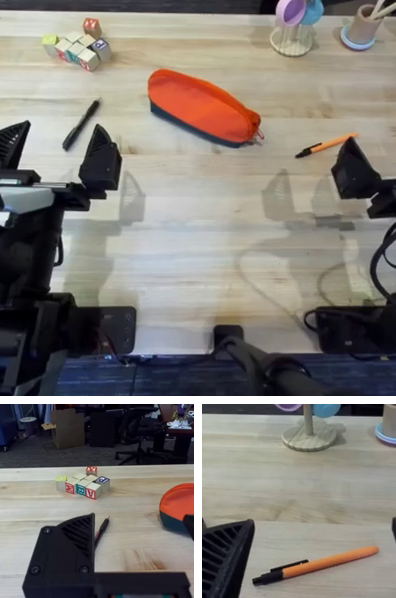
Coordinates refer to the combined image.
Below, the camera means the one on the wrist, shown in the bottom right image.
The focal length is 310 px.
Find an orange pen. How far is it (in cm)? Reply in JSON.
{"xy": [316, 564], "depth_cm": 34.1}
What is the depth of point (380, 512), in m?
0.42
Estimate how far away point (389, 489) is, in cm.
45.1
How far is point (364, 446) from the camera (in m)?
0.54
